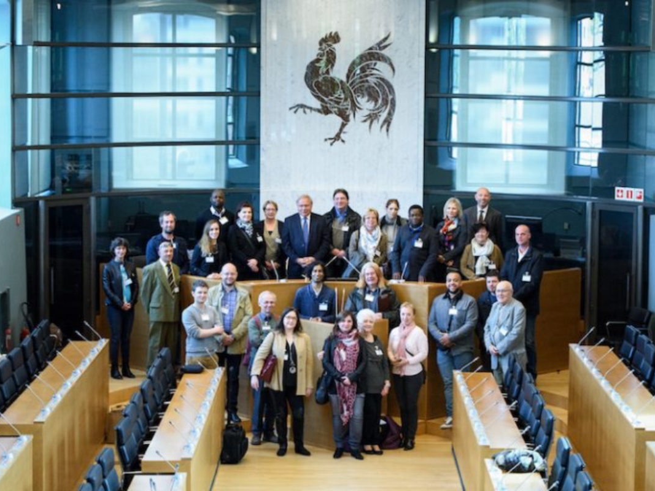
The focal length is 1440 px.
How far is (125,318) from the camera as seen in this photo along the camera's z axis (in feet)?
49.1

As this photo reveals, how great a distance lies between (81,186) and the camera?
16.7 m

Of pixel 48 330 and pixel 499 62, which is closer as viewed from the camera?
pixel 48 330

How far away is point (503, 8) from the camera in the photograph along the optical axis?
17.4m

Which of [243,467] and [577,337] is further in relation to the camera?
[577,337]

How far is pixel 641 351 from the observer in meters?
14.2

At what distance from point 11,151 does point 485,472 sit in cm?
776

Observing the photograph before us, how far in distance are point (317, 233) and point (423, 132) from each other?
3.45m

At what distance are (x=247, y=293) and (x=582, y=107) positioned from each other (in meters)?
5.36

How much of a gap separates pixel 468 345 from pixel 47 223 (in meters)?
5.23

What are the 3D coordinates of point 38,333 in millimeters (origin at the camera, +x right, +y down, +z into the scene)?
(-2824, 862, 14096)

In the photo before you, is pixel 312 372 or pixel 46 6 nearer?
pixel 312 372

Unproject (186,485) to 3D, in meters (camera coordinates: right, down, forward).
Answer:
(-0.99, 1.69, 10.14)

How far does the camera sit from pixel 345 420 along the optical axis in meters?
13.1

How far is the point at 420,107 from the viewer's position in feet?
57.9

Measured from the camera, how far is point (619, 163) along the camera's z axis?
16.7 meters

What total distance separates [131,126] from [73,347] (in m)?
4.23

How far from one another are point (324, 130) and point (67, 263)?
3588 millimetres

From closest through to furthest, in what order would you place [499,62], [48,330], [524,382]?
[524,382] → [48,330] → [499,62]

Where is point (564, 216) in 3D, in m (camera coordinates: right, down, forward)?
(2.80, -0.35, 17.02)

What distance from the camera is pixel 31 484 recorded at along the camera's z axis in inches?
407

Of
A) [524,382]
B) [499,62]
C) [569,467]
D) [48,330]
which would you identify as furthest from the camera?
[499,62]

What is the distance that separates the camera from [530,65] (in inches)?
684
